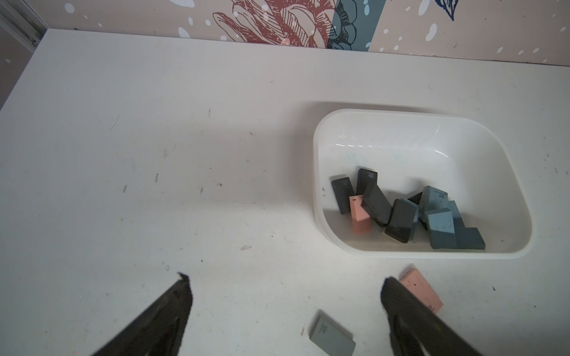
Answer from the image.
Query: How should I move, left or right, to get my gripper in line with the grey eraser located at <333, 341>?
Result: right
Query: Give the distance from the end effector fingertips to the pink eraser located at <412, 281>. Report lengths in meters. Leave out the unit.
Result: 0.224
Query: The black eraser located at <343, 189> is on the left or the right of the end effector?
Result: right
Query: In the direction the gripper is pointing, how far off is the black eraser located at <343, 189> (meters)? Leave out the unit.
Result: 0.170
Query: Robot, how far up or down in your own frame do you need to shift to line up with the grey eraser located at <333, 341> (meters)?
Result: down by 0.159
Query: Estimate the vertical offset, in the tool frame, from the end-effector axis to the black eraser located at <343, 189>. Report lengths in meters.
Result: down by 0.052
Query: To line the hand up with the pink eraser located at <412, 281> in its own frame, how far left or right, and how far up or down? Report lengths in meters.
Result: right by 0.155 and down by 0.128
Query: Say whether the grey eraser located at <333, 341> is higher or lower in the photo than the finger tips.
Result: lower
